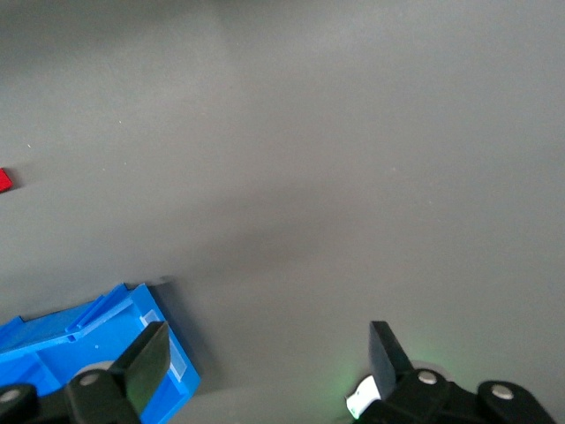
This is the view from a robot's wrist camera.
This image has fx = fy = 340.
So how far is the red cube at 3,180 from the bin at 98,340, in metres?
~0.378 metres

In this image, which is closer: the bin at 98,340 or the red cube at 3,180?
The red cube

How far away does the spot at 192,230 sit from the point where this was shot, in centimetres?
~62.9 centimetres

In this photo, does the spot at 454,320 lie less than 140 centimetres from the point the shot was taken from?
Yes

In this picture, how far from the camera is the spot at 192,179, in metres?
~0.592 metres

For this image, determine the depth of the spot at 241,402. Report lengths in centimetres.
~78.7 centimetres

